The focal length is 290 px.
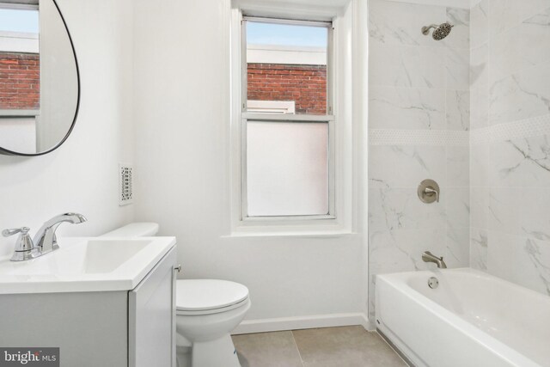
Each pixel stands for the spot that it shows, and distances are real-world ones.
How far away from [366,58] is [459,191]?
1.15 m

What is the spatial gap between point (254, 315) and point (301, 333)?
0.33m

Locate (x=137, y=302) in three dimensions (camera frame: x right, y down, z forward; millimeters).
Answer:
(-315, 272, 673)

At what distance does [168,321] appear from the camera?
1.02 metres

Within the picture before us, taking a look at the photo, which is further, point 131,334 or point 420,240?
point 420,240

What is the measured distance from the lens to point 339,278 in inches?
80.0

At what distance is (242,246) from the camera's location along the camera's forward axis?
1.93 metres

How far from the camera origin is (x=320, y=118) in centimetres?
215

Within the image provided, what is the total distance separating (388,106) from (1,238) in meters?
2.08

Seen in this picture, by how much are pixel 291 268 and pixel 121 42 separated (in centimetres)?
173

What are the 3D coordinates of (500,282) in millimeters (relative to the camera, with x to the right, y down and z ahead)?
(1432, 627, 1861)

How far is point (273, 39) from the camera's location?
2.15m

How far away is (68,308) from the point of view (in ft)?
2.04

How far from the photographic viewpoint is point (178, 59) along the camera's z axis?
1.89 metres

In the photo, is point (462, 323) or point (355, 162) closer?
point (462, 323)

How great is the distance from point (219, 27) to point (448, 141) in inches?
69.4

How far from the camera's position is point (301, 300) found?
6.54 ft

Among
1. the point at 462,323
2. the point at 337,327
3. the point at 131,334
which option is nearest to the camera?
the point at 131,334

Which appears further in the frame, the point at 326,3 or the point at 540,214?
the point at 326,3

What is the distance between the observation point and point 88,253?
1058 mm

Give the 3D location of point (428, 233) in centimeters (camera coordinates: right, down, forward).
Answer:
(109, 35, 208)

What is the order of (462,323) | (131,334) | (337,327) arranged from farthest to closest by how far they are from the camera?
(337,327), (462,323), (131,334)

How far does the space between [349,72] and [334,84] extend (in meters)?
0.15
